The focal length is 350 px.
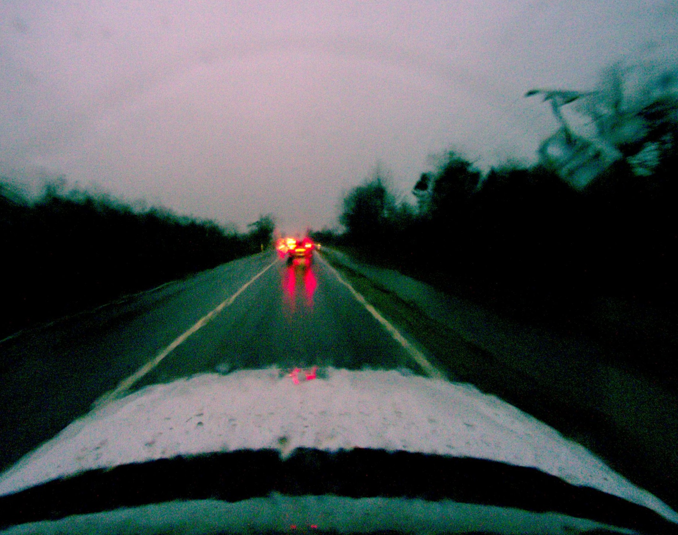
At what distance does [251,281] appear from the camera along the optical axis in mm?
12386

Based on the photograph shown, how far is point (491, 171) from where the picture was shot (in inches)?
831

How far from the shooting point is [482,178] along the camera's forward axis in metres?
21.2

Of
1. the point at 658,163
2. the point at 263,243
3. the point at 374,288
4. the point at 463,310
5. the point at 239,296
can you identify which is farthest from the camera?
the point at 263,243

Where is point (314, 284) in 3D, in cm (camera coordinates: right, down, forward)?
(-161, 102, 2098)

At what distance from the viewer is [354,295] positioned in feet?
32.4

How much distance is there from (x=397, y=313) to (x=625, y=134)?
3802cm

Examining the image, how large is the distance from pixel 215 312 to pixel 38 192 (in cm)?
2620

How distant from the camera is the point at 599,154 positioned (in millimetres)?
33786

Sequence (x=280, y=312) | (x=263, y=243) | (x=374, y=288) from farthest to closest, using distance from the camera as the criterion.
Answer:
(x=263, y=243), (x=374, y=288), (x=280, y=312)

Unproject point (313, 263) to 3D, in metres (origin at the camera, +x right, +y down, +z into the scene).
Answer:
(-1.65, -0.27, 20.85)

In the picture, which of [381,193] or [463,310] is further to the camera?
[381,193]

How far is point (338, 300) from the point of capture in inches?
340

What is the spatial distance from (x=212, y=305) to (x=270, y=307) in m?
1.29

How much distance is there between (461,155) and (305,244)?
14766mm

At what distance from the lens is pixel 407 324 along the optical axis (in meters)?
6.78

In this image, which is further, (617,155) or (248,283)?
(617,155)

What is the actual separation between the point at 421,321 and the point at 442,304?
2258 millimetres

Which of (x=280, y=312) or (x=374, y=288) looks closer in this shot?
(x=280, y=312)

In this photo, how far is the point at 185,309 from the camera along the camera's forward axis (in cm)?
753

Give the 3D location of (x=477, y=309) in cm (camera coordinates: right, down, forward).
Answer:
(315, 94, 863)

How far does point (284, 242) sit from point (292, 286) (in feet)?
8.59

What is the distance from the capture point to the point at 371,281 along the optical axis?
44.6 feet
